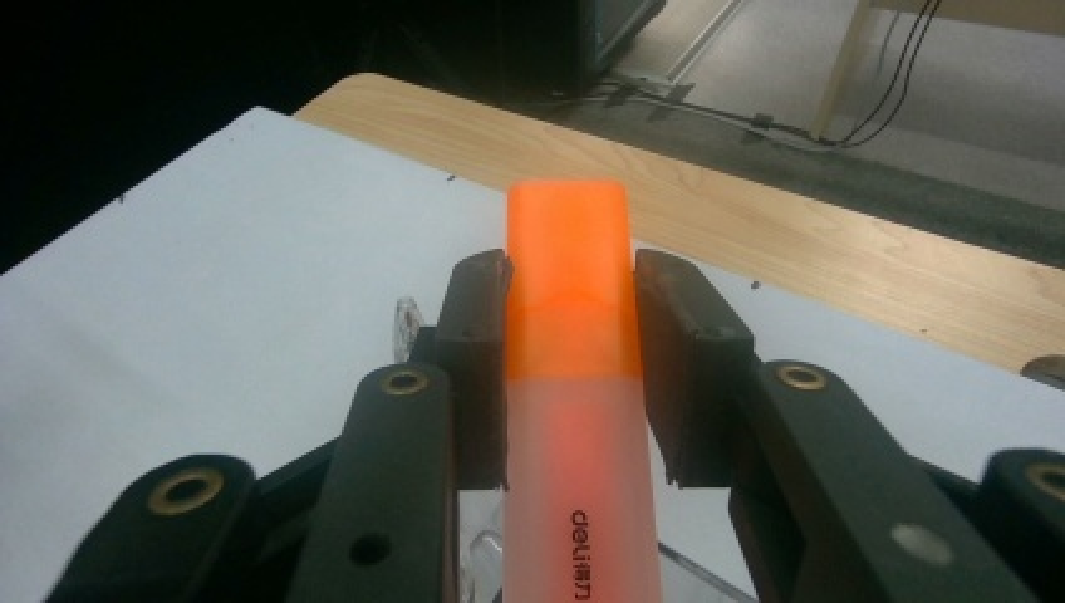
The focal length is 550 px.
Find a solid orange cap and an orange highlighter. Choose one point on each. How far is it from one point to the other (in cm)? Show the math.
Solid orange cap: pixel (571, 297), depth ≈ 8.6 cm
Orange highlighter: pixel (578, 501), depth ≈ 7.3 cm
Gap across the image ≈ 2.7 cm
Depth gap = 8.6 − 7.3 = 1.3 cm
Total distance = √(gap across the image² + depth gap²) = √(2.7² + 1.3²) = 3.0 cm
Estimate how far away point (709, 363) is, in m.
0.072
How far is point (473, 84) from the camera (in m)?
1.435
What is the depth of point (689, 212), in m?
0.351
